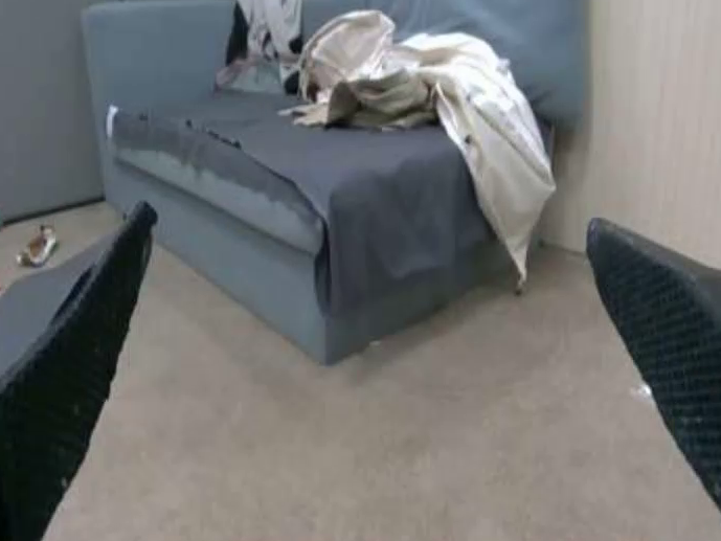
- Which of the surface at (60, 97) and the surface at (494, 221) is at the front, depth-wise? Reply in plain English.
- Should be the surface at (494, 221).
- How much is the distance from the surface at (231, 70) to the surface at (531, 377), in cm? Roughly is fine. Reply in plain English.
- Estimated: 133 cm.
- Would the surface at (590, 173) be more than 91 cm from the camera in this shot?
- yes
- What is the depth value of the surface at (231, 70), in cm? Roughly is fine. Reply in plain English.
- It's 177 cm away.
